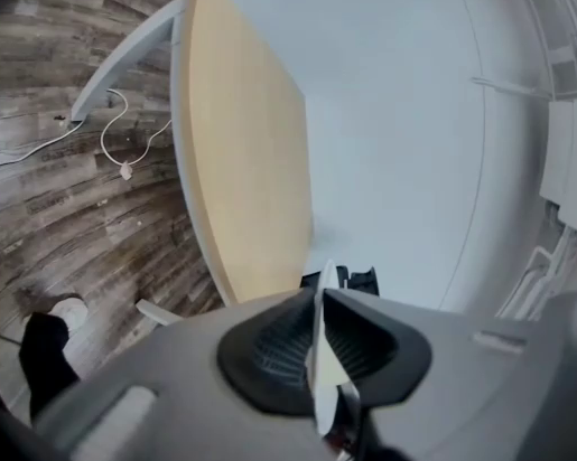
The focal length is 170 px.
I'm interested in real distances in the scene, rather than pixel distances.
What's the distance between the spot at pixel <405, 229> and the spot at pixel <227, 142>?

~1371 millimetres.

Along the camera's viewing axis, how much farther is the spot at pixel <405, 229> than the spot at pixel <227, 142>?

~868 millimetres.

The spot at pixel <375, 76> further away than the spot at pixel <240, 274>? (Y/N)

Y.

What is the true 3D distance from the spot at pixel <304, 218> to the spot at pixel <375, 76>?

~1049 millimetres.

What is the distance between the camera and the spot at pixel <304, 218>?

~980 millimetres.

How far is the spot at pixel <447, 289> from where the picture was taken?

~1381 millimetres.

